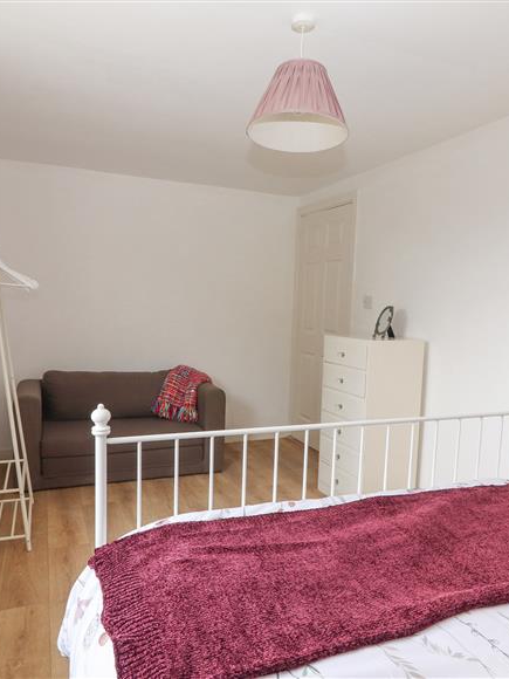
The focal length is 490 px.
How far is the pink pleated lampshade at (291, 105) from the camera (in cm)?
146.2
